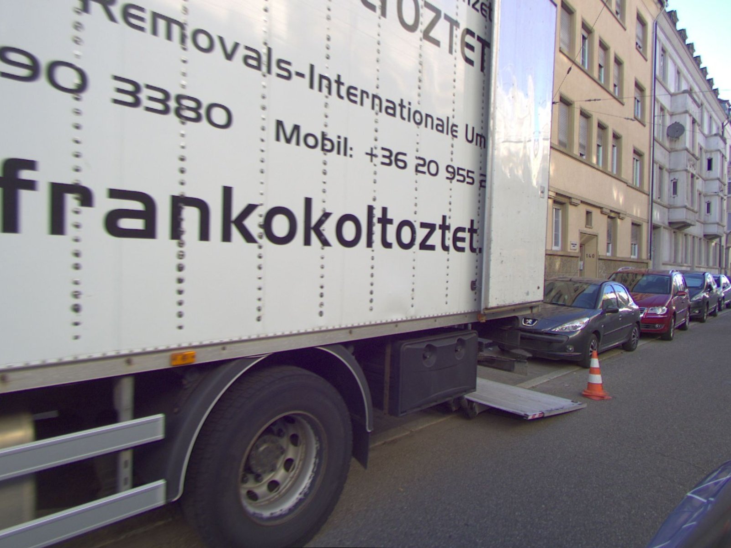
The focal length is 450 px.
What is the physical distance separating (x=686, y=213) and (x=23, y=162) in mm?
33288

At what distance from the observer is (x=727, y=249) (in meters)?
42.9

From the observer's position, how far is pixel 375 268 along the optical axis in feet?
9.13

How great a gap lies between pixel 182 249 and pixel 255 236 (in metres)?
0.37

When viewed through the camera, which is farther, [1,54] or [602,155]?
[602,155]

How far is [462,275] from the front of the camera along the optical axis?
3.49 meters

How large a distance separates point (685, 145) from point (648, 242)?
7.63 meters

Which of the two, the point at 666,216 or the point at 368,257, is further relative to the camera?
the point at 666,216

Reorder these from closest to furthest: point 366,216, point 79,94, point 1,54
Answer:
point 1,54 < point 79,94 < point 366,216

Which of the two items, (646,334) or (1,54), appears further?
(646,334)

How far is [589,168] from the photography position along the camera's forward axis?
1799 centimetres

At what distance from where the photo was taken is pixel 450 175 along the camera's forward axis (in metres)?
3.29

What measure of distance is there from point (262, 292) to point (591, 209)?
1940 centimetres

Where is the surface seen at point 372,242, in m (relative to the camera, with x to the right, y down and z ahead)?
(0.04, -0.18, 2.76)

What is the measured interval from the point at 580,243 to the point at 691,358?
9.76 m

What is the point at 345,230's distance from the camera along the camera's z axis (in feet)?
8.65

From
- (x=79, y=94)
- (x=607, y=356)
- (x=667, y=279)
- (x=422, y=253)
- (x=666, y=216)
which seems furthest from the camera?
(x=666, y=216)

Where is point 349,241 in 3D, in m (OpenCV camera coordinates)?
(-0.10, -0.19, 2.65)

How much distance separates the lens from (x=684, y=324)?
43.5 ft

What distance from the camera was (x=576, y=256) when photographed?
17.5 meters

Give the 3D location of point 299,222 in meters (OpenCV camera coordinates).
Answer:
(-0.35, -0.26, 2.33)

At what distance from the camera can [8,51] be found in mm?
1391

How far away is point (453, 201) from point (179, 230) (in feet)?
6.78
